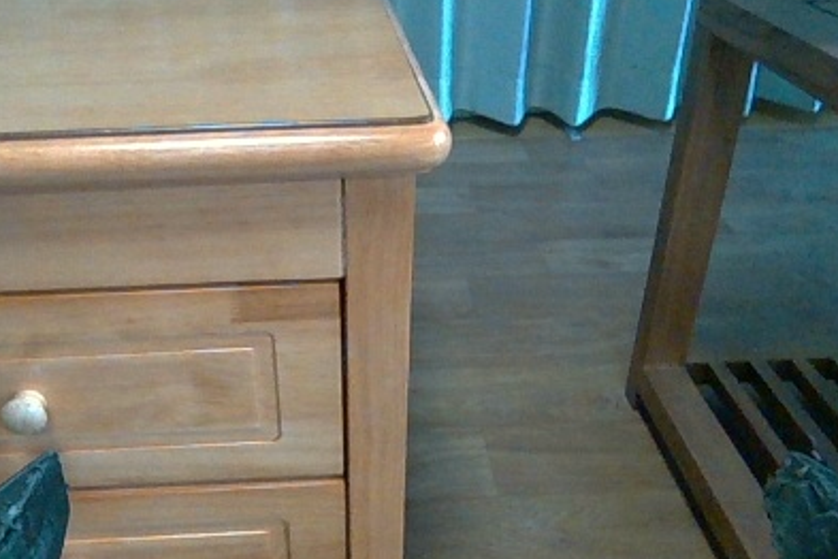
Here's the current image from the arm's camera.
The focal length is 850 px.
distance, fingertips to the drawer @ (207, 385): 41.0 cm
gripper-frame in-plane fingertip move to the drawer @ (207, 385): 8.4 cm to the left, then 23.2 cm down
